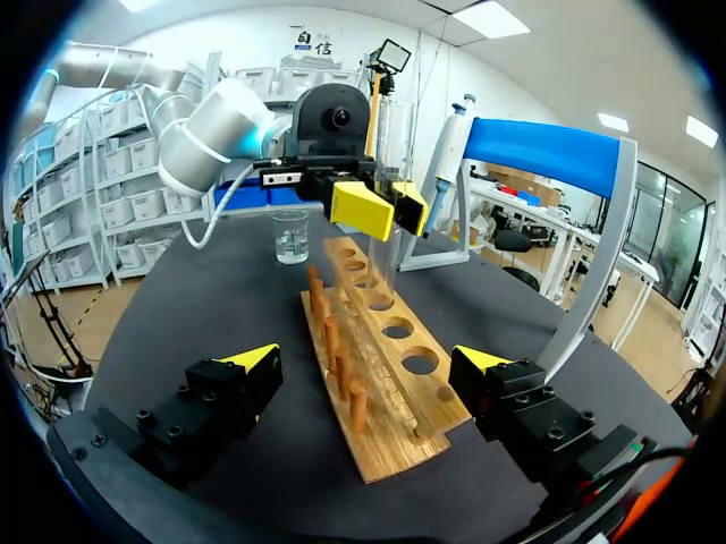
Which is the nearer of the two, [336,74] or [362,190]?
[362,190]

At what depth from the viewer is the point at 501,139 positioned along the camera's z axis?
9.41 inches

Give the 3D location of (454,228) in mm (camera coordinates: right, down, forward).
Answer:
(842, -357, 2212)

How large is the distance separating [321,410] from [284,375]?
5.3 cm

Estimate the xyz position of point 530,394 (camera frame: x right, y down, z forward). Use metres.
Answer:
(0.052, 0.042, 0.055)

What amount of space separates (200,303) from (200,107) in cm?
26.2

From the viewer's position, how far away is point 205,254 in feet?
1.351

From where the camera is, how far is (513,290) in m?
0.366

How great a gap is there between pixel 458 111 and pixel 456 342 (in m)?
0.306

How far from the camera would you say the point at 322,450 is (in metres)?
0.139

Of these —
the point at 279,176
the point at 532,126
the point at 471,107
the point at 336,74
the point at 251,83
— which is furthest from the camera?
the point at 336,74

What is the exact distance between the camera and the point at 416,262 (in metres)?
0.413

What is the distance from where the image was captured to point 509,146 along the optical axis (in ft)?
0.751

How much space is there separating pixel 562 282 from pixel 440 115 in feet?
7.825

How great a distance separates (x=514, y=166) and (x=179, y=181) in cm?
40.3

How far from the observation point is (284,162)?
0.183 meters

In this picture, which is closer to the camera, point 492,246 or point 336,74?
point 336,74

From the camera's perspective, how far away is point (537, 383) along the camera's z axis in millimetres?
59

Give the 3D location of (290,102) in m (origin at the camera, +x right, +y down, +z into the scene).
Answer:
(-0.578, -1.221, 1.429)

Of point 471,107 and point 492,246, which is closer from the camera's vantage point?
point 471,107

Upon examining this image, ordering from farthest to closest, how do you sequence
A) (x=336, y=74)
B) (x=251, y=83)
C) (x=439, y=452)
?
(x=336, y=74) → (x=251, y=83) → (x=439, y=452)

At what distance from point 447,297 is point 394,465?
0.847 ft

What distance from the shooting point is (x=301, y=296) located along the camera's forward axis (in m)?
0.322
